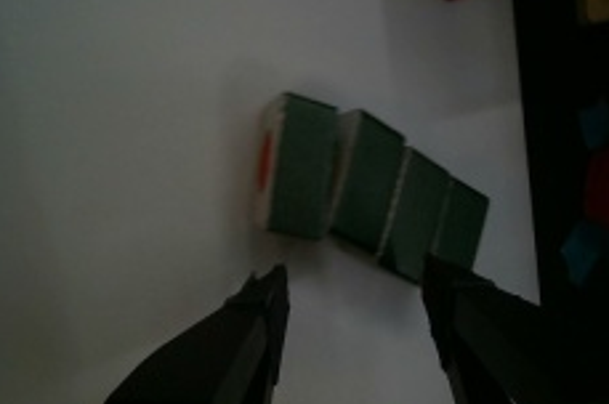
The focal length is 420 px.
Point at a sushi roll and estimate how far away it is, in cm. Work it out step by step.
Location: (378, 190)
Edges: (339, 178), (394, 185)
Size in the image = √((394 − 339)² + (185 − 178)²) = 55 px
Physical size ≈ 2.2 cm
Depth = focal length × physical size ÷ size in the image = 420 × 2.2 ÷ 55 = 16.8 cm
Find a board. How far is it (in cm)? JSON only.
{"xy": [152, 51], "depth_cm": 15.4}
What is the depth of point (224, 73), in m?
0.162
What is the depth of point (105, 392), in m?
0.157
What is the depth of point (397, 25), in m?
0.180
